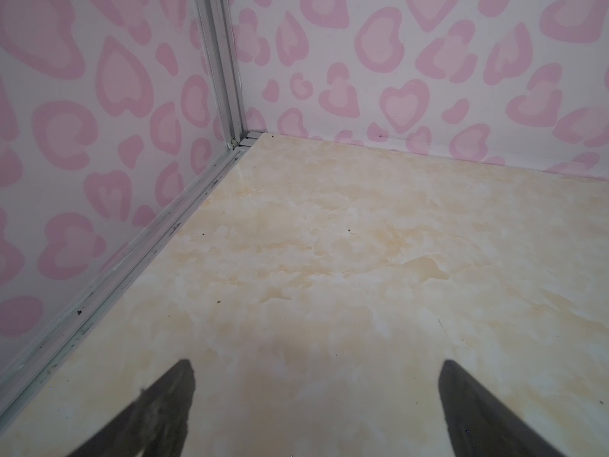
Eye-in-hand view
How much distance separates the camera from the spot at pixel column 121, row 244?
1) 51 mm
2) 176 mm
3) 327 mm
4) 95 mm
3) 327 mm
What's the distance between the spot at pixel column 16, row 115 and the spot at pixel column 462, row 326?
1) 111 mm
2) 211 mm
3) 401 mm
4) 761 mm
3) 401 mm
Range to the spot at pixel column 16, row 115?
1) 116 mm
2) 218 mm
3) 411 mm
2) 218 mm
